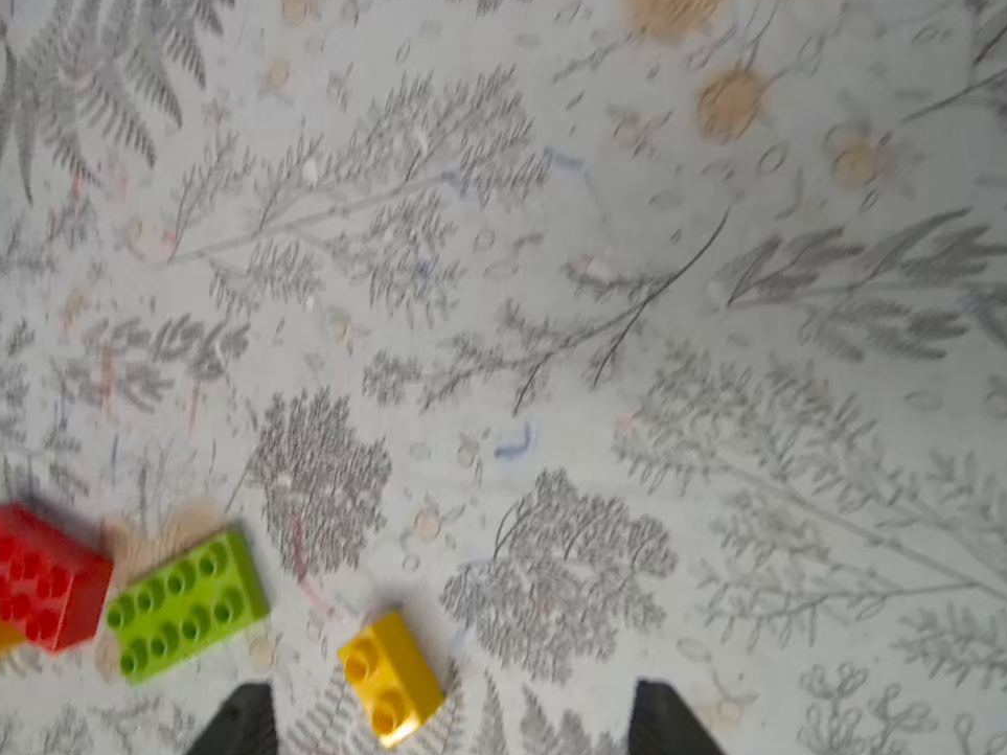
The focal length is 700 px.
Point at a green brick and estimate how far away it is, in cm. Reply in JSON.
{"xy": [199, 597], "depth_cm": 25.7}
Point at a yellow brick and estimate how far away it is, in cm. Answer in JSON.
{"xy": [387, 667], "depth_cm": 21.7}
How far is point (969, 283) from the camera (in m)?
0.185
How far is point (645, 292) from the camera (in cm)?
21.5
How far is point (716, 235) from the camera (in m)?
0.209
